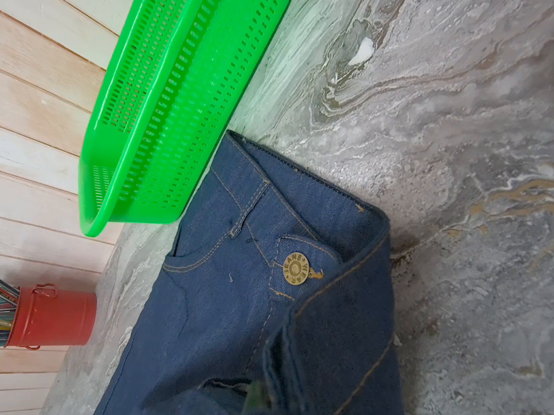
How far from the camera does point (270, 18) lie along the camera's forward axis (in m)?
0.321

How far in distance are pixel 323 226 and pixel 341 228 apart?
1.5 centimetres

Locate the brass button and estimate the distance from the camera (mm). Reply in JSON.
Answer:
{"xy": [296, 268], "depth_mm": 220}

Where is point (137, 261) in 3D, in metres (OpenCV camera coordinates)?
(-0.210, 0.078, 0.456)

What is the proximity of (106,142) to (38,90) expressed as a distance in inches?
4.15

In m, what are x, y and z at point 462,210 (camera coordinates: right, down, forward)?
(0.096, 0.002, 0.161)

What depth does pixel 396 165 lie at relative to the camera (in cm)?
19.5

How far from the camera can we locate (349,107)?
23.5 centimetres

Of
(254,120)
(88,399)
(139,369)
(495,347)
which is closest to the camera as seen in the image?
(495,347)

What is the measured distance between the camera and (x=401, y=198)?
18.6cm

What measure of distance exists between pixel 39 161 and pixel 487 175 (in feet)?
1.917

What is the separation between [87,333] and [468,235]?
0.609 meters

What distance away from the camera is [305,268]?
0.214 metres

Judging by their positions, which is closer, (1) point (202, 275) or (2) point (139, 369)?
(1) point (202, 275)

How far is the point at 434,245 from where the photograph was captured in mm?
166

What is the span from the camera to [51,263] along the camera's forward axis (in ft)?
1.847

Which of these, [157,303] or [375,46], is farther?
[157,303]

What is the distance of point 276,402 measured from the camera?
0.257 ft
